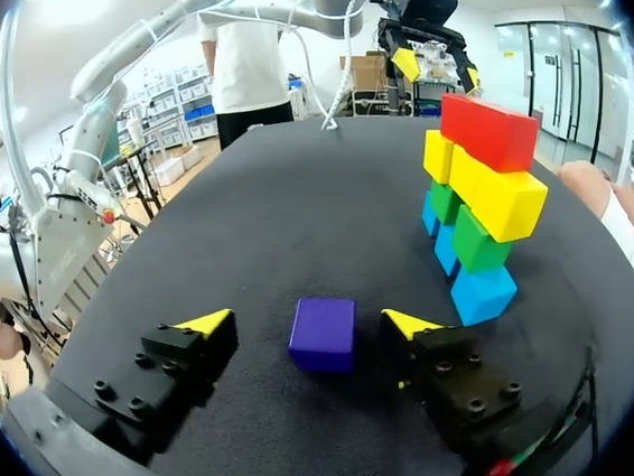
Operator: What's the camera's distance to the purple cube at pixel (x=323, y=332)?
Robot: 0.102 metres.
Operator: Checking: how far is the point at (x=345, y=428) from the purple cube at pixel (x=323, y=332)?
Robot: 0.054 metres.
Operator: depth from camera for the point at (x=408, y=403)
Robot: 0.092 metres.
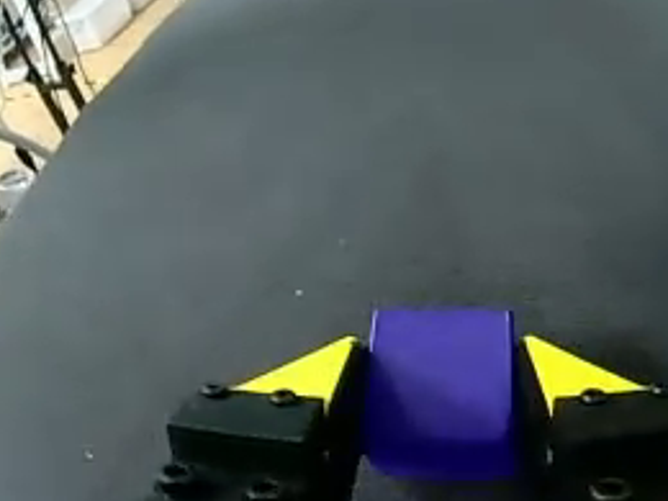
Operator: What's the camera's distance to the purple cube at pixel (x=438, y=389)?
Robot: 0.094 metres.
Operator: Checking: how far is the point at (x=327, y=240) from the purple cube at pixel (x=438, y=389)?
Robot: 0.094 metres.
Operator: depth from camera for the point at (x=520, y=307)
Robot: 0.142 metres.
